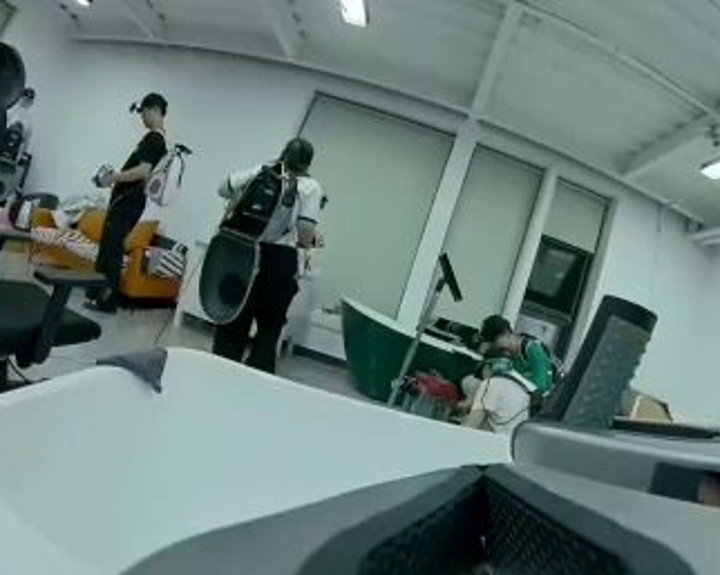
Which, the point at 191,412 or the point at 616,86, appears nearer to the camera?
the point at 191,412

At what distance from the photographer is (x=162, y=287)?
3.19 metres

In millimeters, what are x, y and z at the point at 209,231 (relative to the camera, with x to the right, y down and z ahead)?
(-1567, -567, 3589)

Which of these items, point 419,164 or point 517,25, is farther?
point 419,164

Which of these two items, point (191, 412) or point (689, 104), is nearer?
point (191, 412)

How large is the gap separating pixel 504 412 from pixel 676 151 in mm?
2642

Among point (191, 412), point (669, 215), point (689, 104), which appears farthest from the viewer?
point (669, 215)

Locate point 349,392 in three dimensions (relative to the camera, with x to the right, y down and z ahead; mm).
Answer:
(-102, 831, 2692)

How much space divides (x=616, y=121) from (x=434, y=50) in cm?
174.9

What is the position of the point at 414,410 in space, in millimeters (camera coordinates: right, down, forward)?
(282, 692, 1822)

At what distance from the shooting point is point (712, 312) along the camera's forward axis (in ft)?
8.01

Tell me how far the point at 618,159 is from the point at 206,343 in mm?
4263

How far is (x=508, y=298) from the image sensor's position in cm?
315.5

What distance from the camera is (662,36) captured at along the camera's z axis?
127.2cm

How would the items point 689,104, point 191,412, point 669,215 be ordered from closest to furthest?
point 191,412, point 689,104, point 669,215

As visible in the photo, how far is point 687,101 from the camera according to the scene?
1.55 m

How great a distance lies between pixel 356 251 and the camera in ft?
11.21

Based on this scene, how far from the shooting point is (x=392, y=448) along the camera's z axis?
0.75m

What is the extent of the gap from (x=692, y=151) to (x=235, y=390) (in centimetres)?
364.9

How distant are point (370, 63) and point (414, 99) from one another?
57.6 cm

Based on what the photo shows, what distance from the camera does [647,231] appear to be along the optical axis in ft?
9.21

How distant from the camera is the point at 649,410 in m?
1.70

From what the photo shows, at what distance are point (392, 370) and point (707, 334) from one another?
11.729ft
